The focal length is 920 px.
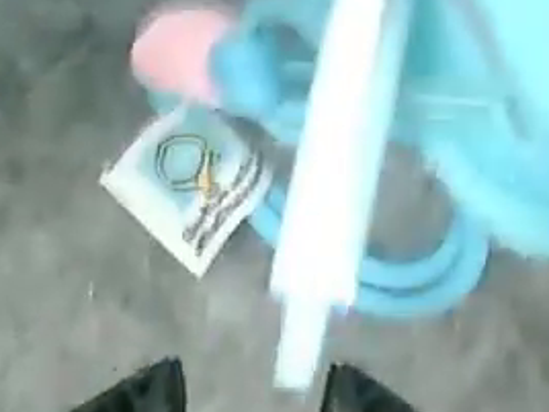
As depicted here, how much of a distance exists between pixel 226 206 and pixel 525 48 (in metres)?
0.104

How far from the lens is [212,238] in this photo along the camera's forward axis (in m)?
0.202

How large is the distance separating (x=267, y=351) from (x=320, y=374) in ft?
0.044

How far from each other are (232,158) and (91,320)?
0.162 feet

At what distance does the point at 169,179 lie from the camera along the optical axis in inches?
7.48

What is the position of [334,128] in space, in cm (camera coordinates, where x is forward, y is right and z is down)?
(10.9, 0.7, -0.9)

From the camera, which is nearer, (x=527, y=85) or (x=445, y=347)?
(x=527, y=85)

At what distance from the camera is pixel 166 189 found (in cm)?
19.0

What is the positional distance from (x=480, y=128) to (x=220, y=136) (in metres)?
0.081

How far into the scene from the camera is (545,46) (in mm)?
107

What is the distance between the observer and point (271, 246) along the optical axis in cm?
20.8

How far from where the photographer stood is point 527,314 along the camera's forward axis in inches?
8.46

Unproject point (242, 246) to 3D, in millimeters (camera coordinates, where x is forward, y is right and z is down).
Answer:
(207, -7, 9)

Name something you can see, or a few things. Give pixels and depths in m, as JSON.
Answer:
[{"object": "small tag", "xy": [191, 187], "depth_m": 0.194}, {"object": "white pen", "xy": [334, 140], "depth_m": 0.109}]

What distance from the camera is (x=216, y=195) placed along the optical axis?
20.0 cm

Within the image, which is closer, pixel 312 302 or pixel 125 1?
pixel 312 302

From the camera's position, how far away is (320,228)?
0.110 metres
